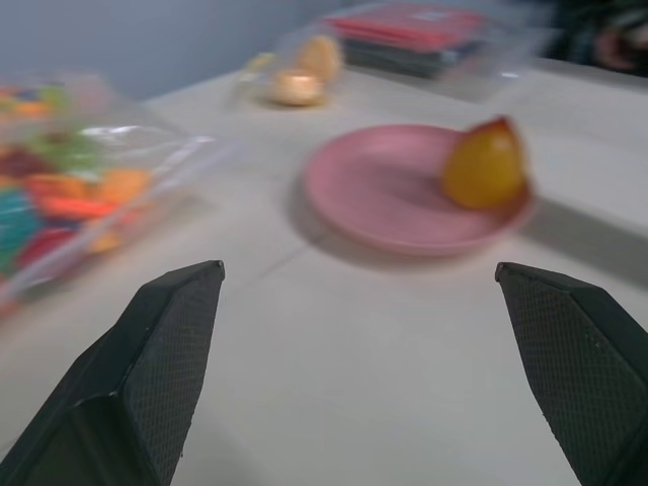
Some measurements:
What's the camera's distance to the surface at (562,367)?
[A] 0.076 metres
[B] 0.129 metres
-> [A]
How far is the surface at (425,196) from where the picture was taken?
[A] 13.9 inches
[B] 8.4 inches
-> [A]
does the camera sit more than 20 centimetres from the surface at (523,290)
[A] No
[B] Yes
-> [A]
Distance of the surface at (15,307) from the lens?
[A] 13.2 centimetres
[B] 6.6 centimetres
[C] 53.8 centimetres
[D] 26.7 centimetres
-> [D]
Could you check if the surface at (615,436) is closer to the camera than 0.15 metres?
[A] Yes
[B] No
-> [A]
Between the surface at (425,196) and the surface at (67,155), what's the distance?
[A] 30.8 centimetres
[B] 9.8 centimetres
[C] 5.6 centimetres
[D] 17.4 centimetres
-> [A]
